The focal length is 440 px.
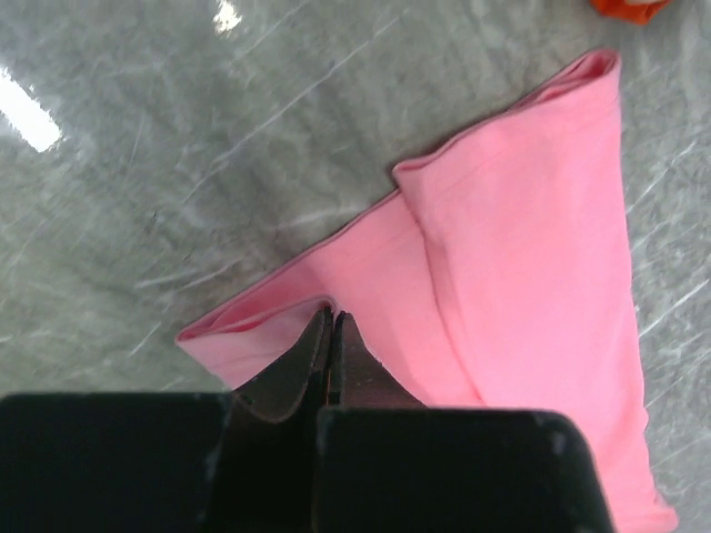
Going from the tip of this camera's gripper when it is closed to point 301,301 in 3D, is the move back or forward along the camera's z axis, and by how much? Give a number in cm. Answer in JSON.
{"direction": "forward", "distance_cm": 4.5}

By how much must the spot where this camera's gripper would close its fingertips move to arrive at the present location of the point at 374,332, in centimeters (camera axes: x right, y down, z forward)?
(1.6, 1.4, 6.9)

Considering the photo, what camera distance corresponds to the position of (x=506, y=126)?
17.9cm

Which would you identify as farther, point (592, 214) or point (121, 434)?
point (592, 214)

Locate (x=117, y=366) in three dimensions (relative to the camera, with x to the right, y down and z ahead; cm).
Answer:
(-10.1, 4.2, 18.4)

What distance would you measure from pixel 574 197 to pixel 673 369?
0.835 feet

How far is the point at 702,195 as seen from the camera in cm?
26.8

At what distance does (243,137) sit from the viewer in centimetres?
15.7

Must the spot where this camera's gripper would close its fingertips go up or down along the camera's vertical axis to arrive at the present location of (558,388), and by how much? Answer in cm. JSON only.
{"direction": "down", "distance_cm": 6.4}

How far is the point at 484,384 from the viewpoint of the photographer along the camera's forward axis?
266 mm

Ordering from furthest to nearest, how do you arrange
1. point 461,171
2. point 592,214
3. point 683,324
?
1. point 683,324
2. point 592,214
3. point 461,171

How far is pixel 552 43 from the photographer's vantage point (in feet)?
0.597

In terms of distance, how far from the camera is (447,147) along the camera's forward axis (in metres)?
0.176

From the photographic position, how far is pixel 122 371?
18.6 cm

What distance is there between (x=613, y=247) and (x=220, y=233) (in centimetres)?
21.9

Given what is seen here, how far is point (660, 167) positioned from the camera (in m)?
0.242

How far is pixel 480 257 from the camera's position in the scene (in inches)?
8.46

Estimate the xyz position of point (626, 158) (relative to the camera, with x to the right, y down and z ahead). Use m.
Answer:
(0.145, -0.059, 0.229)

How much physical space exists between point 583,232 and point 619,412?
0.194 m

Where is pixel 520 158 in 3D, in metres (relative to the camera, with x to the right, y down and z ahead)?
(0.074, -0.050, 0.193)

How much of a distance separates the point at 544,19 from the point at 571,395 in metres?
0.248

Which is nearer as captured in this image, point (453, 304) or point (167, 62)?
point (167, 62)

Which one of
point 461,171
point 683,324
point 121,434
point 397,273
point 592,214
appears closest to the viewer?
point 121,434

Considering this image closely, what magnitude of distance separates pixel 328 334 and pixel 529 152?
0.131 meters

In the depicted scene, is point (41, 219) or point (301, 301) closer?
point (41, 219)

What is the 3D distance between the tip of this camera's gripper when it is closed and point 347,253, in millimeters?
51

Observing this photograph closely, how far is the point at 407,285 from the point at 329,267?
0.043 metres
